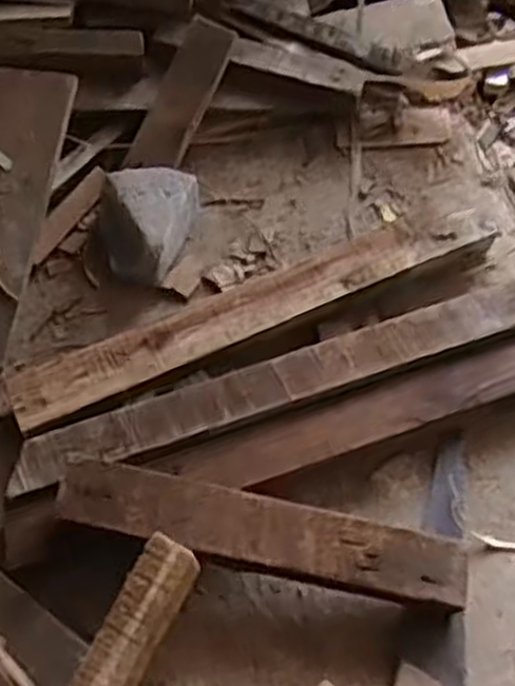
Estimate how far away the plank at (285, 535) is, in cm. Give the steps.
Edges: (60, 488), (466, 579)
Physical size ≈ 37.2 cm
Size in pixels = sqrt((466 - 60)^2 + (579 - 488)^2) = 416 px
Focal length ≈ 830 px
Depth = focal length * physical size / size in pixels = 830 * 37.2 / 416 = 74.2 cm
